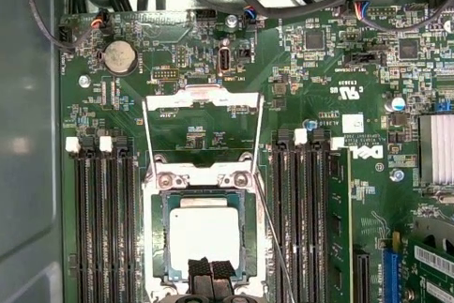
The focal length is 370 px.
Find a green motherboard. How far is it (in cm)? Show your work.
Location: (313, 101)
Endpoints: (62, 179), (424, 179)
Size in the image = 424 - 62 = 362 px
Physical size ~ 22.8 cm
Depth = focal length * physical size / size in the image = 370 * 22.8 / 362 = 23.3 cm
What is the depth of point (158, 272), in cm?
23.3
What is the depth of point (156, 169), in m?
0.228
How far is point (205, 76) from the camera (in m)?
0.235
